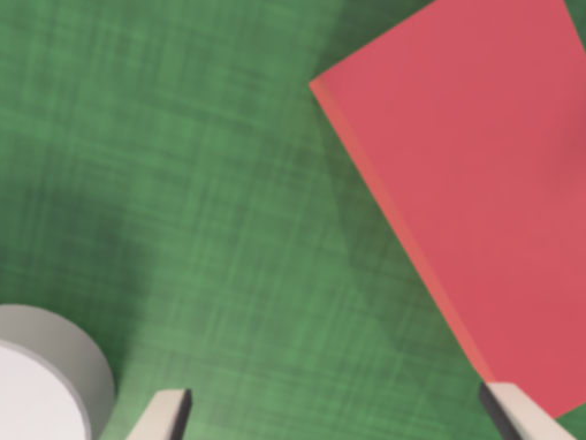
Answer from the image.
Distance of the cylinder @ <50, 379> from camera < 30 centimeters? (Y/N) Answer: Y
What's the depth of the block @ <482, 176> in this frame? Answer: 10.7 centimeters
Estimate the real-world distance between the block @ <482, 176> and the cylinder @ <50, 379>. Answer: 12.8 centimeters
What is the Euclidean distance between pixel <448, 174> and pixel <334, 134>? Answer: 4.2 centimeters
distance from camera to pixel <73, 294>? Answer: 14.6 centimeters
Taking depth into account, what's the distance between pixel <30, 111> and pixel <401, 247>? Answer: 12.1 centimeters
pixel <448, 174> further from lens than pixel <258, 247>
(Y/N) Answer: N
